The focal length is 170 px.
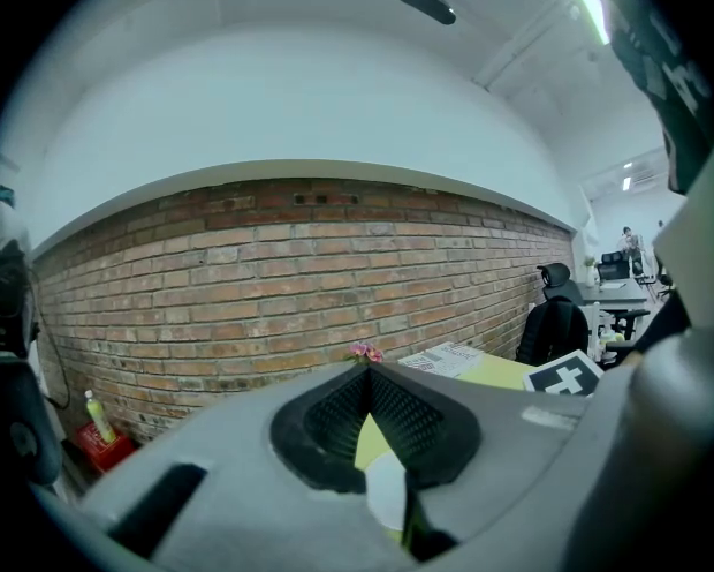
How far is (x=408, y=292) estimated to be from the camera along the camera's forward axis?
628 mm

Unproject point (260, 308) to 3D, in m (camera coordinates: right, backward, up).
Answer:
(-0.294, -0.493, -0.070)

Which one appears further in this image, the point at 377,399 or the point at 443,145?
the point at 443,145

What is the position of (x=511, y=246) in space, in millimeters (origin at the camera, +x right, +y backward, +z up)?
(963, -851, 242)

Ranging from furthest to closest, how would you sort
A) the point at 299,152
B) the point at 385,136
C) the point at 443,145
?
the point at 443,145 > the point at 385,136 > the point at 299,152

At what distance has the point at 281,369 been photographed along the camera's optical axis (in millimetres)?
498

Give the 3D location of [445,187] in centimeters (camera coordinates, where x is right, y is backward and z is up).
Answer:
(37.3, -62.7, 41.7)

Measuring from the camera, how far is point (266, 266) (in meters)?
0.504

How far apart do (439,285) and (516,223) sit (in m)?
0.884

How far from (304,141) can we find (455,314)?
846 millimetres

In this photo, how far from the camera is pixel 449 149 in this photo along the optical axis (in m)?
0.558

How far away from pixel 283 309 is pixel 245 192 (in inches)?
16.55

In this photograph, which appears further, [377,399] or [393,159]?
[393,159]

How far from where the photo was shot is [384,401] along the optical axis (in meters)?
0.090

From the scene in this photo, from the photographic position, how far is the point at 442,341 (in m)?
0.663

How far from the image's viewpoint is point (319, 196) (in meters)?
0.555

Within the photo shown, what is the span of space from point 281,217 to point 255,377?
0.524 metres

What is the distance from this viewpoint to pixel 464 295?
2.323ft

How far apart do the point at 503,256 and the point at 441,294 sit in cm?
55.7

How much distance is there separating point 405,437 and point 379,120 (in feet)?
2.583

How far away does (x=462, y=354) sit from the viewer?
0.515m

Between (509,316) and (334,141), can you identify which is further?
(509,316)

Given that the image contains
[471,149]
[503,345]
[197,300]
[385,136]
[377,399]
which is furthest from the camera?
[503,345]
